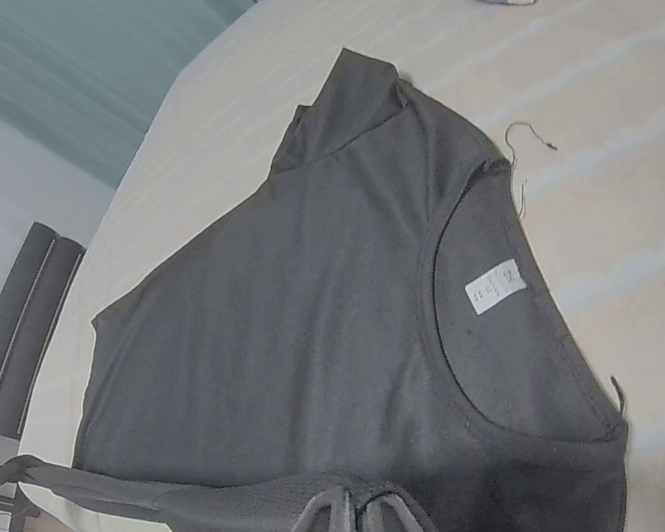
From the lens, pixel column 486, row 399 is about 18.1 centimetres away.
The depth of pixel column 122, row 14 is 147.9 centimetres.
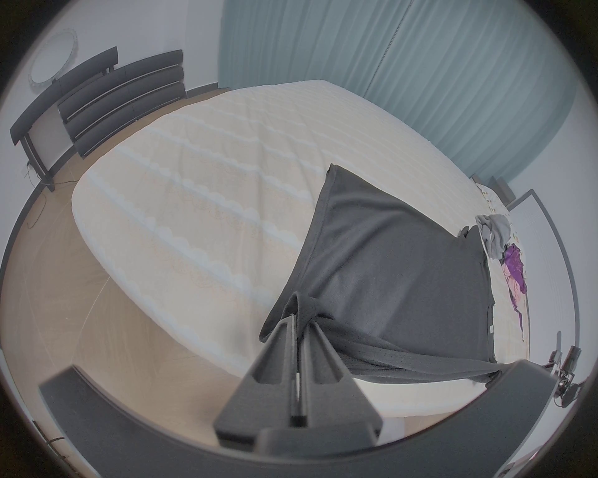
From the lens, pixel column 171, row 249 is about 15.5 centimetres away.
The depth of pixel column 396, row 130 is 62.3 centimetres.
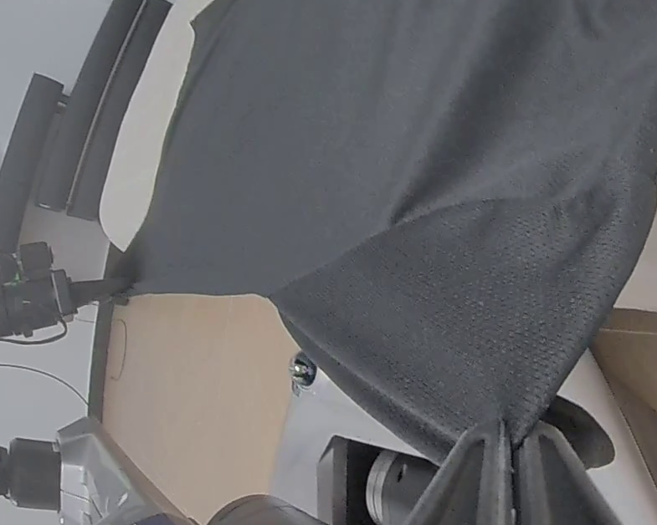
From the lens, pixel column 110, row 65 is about 209.7 centimetres away.
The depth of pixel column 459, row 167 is 18.5 centimetres.
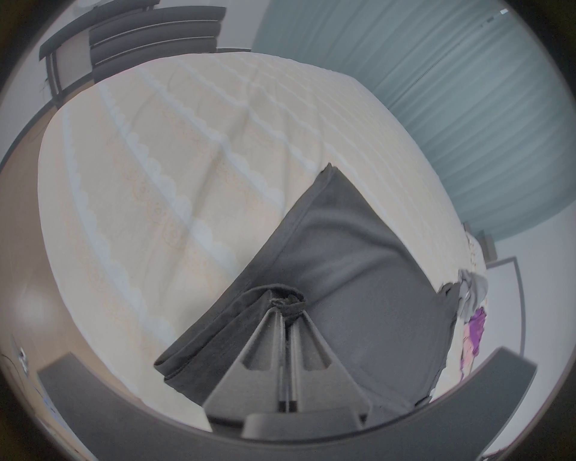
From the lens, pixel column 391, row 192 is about 28.2 centimetres away.
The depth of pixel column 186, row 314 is 9.7 centimetres.
